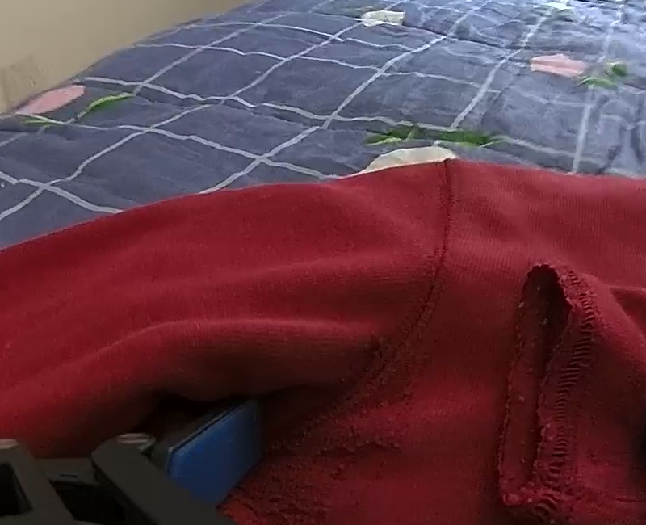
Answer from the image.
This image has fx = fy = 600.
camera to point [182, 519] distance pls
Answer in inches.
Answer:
3.0 inches
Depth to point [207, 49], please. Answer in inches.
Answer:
16.1 inches
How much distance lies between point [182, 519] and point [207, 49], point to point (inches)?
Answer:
15.2 inches
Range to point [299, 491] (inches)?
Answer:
5.4 inches
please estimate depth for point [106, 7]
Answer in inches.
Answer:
48.0 inches
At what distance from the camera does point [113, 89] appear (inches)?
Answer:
13.9 inches
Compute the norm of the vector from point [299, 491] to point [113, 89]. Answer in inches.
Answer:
11.8 inches
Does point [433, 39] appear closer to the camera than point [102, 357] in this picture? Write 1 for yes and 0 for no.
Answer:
0
